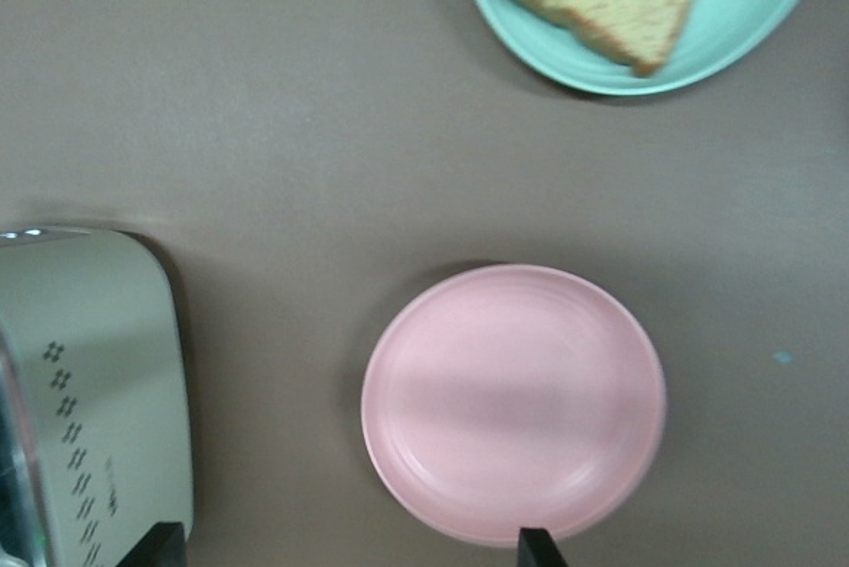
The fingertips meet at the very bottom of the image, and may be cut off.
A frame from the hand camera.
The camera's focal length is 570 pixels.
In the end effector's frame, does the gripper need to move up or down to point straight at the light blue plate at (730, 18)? Up
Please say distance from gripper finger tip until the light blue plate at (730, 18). Roughly 0.359 meters
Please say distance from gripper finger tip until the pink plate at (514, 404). Roughly 0.253 meters
